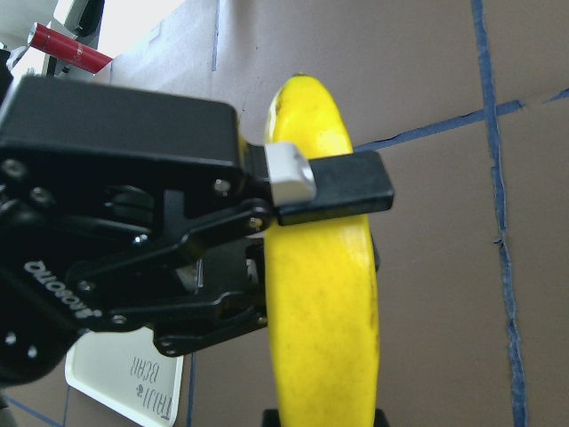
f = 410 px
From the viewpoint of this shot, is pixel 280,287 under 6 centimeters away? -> No.
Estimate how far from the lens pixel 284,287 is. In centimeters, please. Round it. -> 13
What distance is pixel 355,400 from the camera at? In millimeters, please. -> 123
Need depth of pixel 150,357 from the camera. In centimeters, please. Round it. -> 62
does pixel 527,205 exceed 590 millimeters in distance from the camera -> No.
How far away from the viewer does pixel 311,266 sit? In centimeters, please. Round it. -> 13
